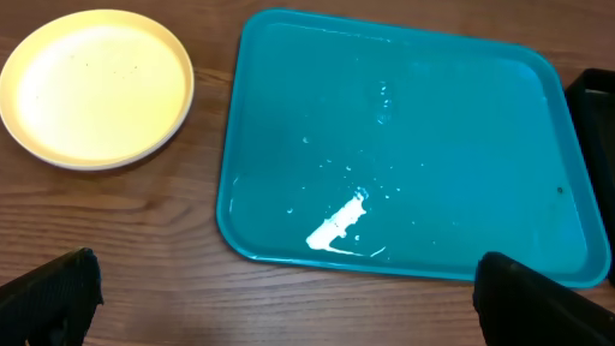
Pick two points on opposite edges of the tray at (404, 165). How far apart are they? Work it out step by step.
True size ~ 41.1 cm
Edge pixels: (227, 130), (583, 169)
Apparent size = sqrt((583 - 227)**2 + (169 - 130)**2) = 358 px
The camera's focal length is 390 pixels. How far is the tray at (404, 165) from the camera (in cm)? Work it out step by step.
Depth = focal length * true size / apparent size = 390 * 41.1 / 358 = 44.8 cm
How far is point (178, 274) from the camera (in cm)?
35.1
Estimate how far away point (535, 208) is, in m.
0.43
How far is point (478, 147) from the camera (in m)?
0.46
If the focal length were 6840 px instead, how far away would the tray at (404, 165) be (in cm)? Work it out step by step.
Depth = focal length * true size / apparent size = 6840 * 41.1 / 358 = 785.3 cm
